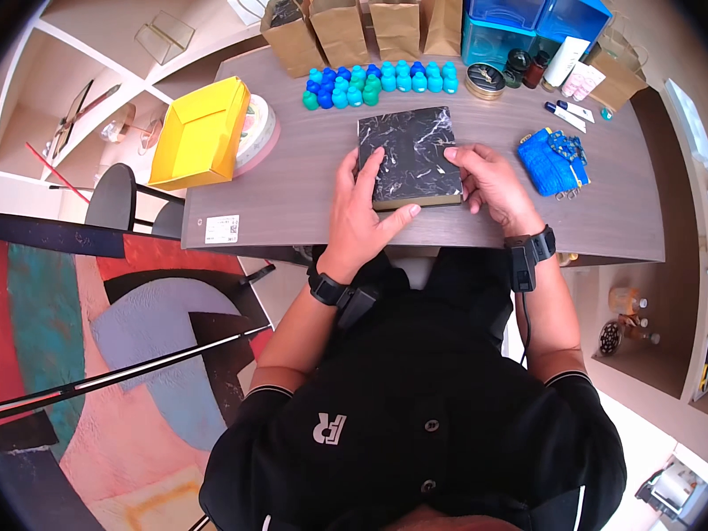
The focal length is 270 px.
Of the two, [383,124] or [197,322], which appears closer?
[383,124]

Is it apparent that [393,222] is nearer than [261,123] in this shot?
Yes

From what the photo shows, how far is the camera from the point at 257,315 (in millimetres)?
1050

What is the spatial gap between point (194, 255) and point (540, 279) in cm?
102.4

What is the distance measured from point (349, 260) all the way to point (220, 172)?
9.34 inches

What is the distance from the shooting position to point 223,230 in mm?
456

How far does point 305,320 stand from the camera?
1.243ft

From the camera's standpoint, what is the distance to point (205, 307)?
786mm

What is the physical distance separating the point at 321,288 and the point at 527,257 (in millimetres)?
259

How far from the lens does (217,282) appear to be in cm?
92.3

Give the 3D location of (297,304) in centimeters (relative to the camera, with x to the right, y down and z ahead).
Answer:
(-8.4, 5.7, 39.4)

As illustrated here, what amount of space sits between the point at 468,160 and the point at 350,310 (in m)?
0.24

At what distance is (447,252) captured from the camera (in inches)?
22.99

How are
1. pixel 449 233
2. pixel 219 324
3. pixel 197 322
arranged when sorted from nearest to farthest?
pixel 449 233
pixel 197 322
pixel 219 324

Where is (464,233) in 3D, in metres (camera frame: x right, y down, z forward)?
(0.162, -0.048, 0.377)

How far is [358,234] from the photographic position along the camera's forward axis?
1.119 feet

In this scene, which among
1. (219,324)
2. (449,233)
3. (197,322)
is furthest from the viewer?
(219,324)

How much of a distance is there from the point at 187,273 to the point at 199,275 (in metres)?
0.06

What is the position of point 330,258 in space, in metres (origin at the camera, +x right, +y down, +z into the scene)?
(-0.031, -0.010, 0.361)

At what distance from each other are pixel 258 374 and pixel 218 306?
23.20 inches

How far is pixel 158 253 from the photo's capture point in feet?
2.25

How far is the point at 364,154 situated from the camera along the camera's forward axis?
354 millimetres

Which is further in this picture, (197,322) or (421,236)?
(197,322)
